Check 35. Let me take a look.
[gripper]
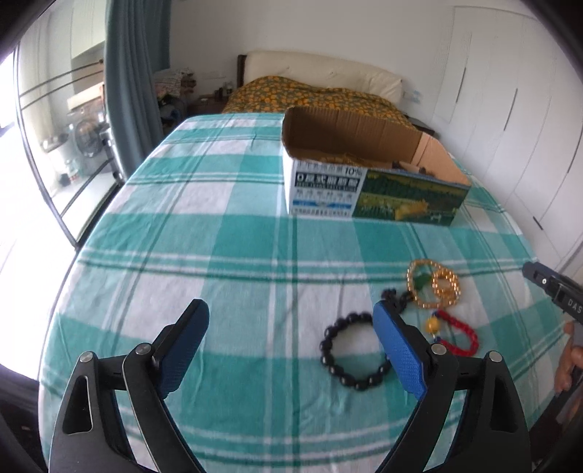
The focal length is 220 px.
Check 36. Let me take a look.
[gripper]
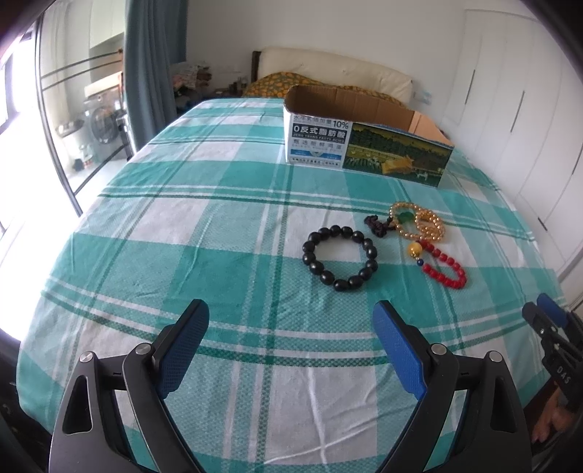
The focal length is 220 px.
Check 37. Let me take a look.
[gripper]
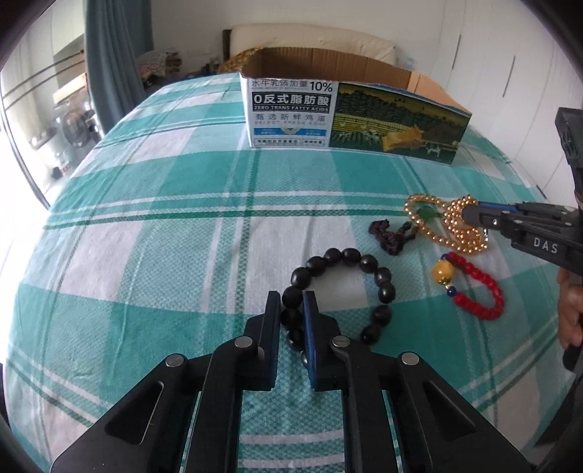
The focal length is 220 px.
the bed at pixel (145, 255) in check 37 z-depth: 14.1 cm.
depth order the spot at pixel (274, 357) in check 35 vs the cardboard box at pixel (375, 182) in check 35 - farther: The cardboard box at pixel (375, 182) in check 35.
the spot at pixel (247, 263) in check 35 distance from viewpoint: 23.1 cm.
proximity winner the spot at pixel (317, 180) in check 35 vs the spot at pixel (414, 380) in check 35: The spot at pixel (414, 380) in check 35.
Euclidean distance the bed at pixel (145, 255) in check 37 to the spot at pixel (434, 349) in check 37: 20.7 cm.
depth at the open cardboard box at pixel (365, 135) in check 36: 27.8 cm.
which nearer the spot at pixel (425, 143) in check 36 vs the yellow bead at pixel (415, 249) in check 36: The yellow bead at pixel (415, 249) in check 36.
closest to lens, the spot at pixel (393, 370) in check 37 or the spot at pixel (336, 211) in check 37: The spot at pixel (393, 370) in check 37.
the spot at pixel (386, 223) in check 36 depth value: 24.1 cm.
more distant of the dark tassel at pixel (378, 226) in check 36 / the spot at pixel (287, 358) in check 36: The dark tassel at pixel (378, 226) in check 36.
